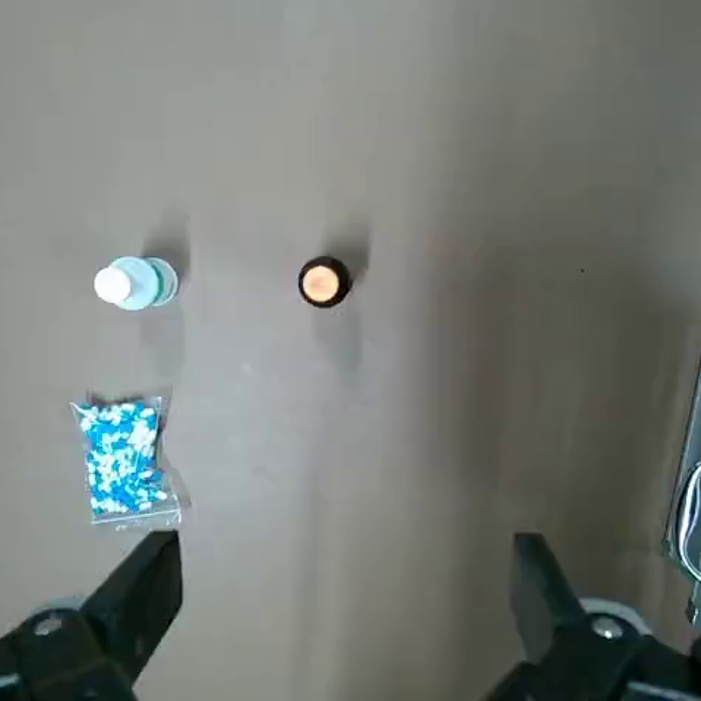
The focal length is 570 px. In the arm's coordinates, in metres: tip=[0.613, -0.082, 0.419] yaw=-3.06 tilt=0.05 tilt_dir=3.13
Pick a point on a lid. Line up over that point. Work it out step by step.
Lid: pixel (111, 283)
Where the gripper would land: (358, 353)
Error right in the image ≈ -0.198 m
Error up in the image ≈ 0.071 m
Image right, in the arm's axes = (cos(yaw), sin(yaw)) = (cos(-3.06), sin(-3.06)) = (-0.997, -0.082)
Image up, in the arm's axes = (-sin(yaw), cos(yaw)) = (0.082, -0.997)
Move = error right × image right + error up × image up = -0.198 × (-0.997, -0.082) + 0.071 × (0.082, -0.997) = (0.203, -0.055) m
Target = tip + move = (0.613, -0.082) + (0.203, -0.055) = (0.816, -0.137) m
Distance to move = √(0.203² + (-0.055)²) = 0.210 m
Lined up to begin with (within 0.02 m)? 0.210 ≥ 0.02, so no
